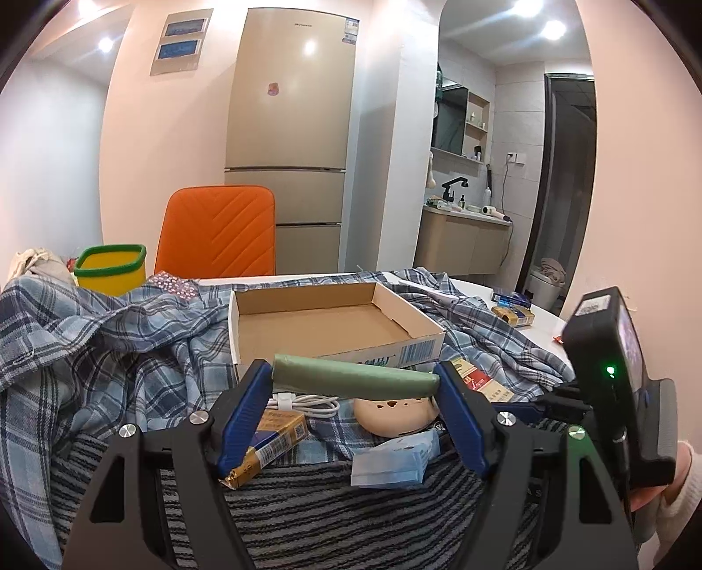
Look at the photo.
Question: The spot at pixel x=374, y=264 — depth? Use a full sentence.
Answer: The spot at pixel x=374, y=264 lies at roughly 1485 mm from the camera.

Question: Depth reading at the spot at pixel x=180, y=115? Use a full sentence.
Answer: The camera is separated from the spot at pixel x=180, y=115 by 1075 mm.

Question: Compare the spot at pixel x=321, y=485 with the spot at pixel x=256, y=286: which one is closer to the camera? Use a full sentence.
Answer: In this photo, of the spot at pixel x=321, y=485 and the spot at pixel x=256, y=286, the one closer to the camera is the spot at pixel x=321, y=485.

